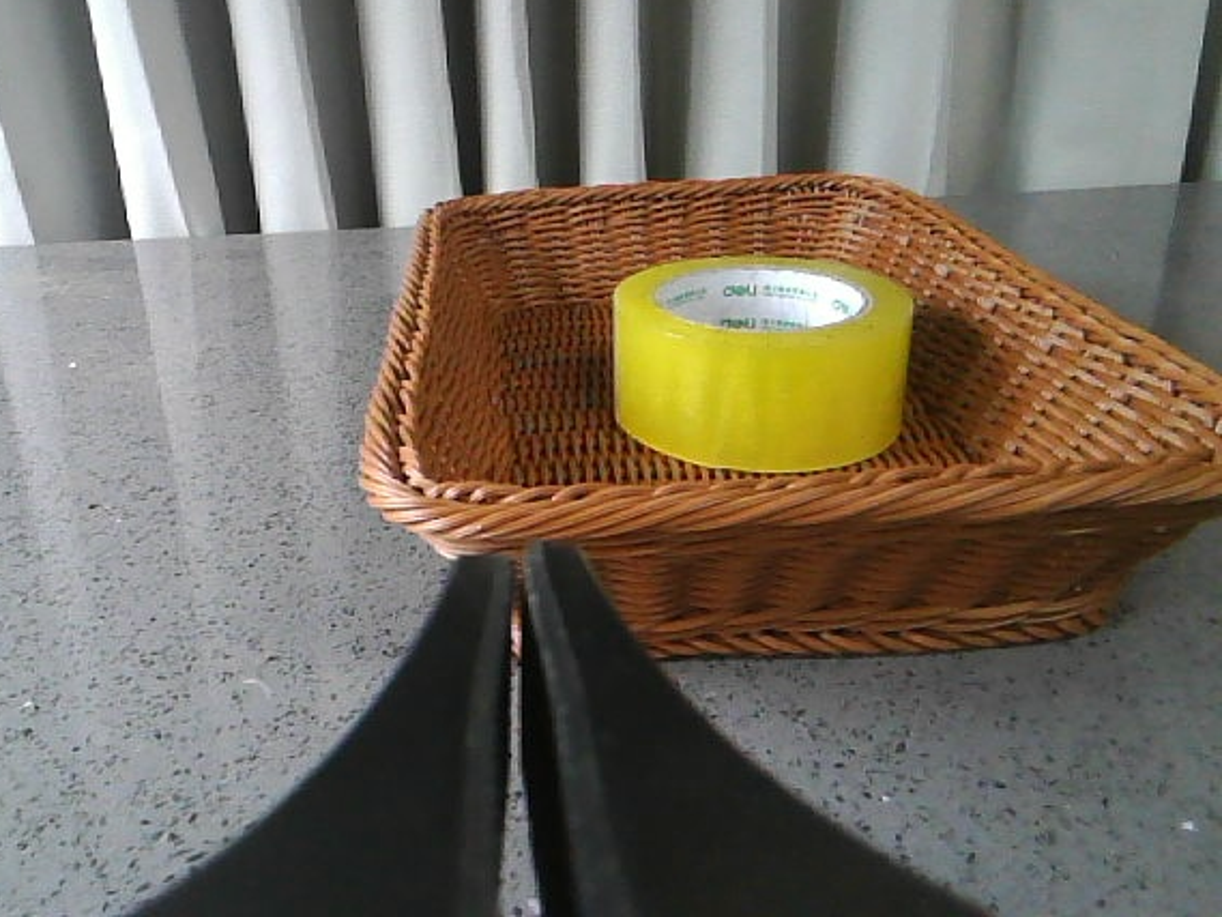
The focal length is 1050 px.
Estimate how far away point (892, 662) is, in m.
0.296
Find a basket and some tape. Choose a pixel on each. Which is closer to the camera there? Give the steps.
Basket: at (991, 568), depth: about 27.4 cm
Tape: at (761, 364), depth: about 35.7 cm
Compare the depths: 27.4 < 35.7
Closer to the camera: basket
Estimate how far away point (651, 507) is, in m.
0.251
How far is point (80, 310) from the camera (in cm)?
61.5
